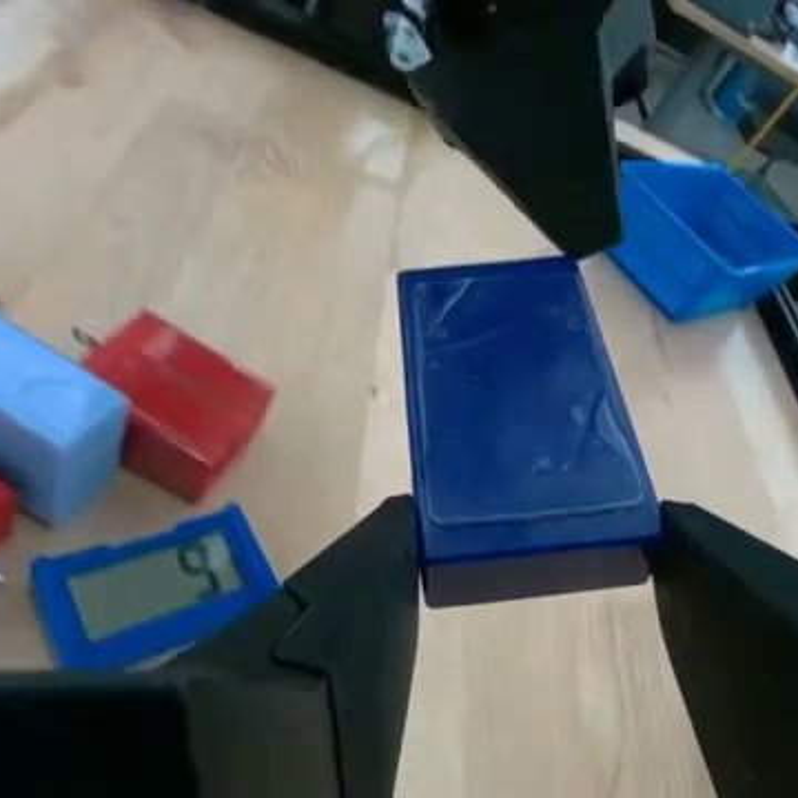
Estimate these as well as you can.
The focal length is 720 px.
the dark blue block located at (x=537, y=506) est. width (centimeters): 3.4
